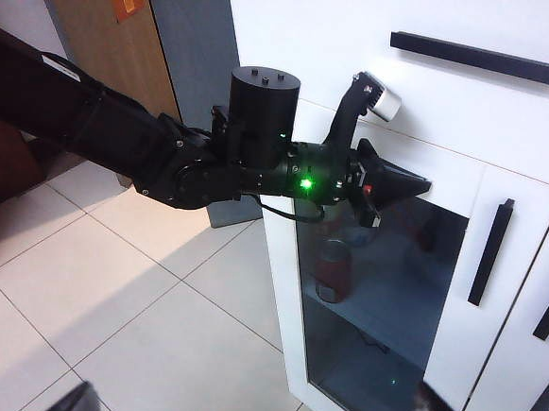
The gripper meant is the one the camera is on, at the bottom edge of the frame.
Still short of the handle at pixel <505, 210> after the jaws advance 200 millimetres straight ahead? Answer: yes
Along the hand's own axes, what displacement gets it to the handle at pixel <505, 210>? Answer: right: 202 millimetres, down: 116 millimetres, forward: 292 millimetres
